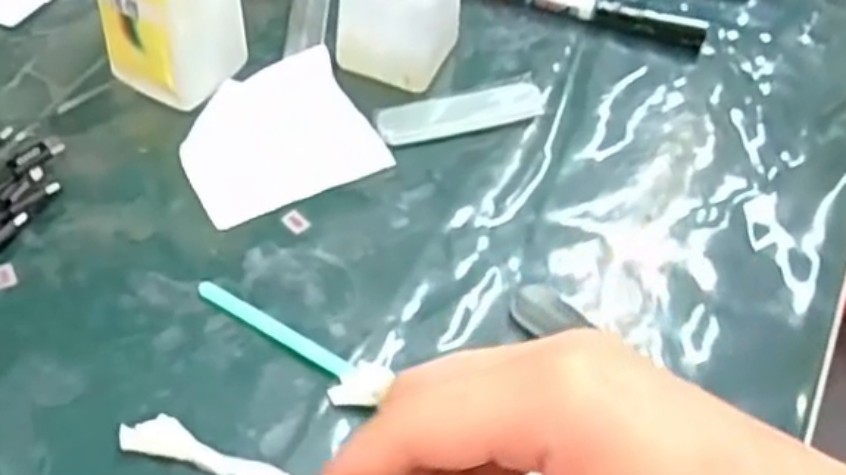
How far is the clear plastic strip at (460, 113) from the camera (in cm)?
47.2
